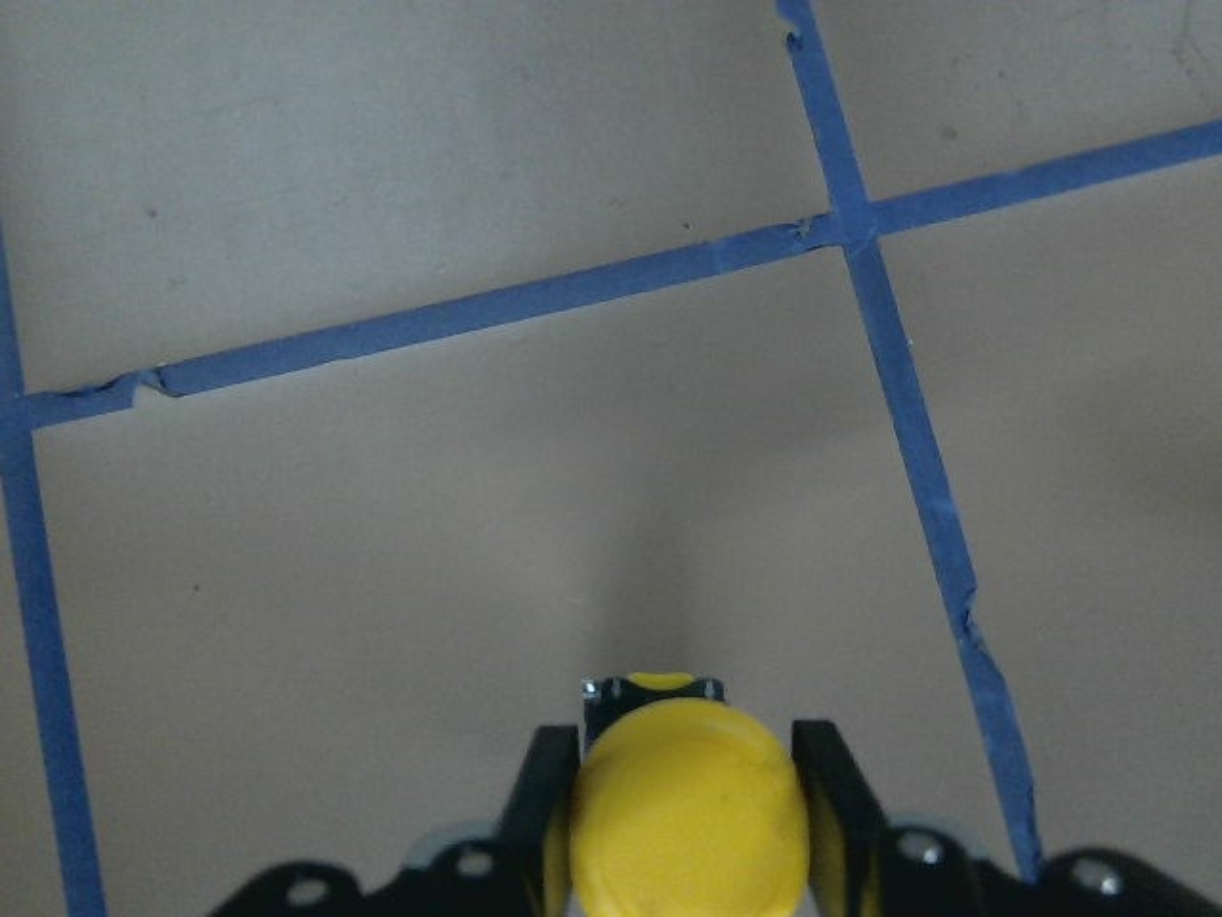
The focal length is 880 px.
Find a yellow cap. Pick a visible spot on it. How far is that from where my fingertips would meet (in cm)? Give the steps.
Where the fingertips would meet: pixel (682, 784), depth ≈ 16.0 cm
Yellow cap: pixel (690, 810), depth ≈ 14.0 cm
Ahead = object depth - fingertip depth = 14.0 - 16.0 = -2.0 cm
Right of the fingertips ≈ 0.0 cm
Down from the fingertips ≈ -0.3 cm
Distance = √(ahead² + right² + down²) = √((-2.0)² + 0.0² + (-0.3)²) = 2.0 cm
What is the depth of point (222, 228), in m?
0.250
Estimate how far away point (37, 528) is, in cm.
24.0
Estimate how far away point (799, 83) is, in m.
0.252
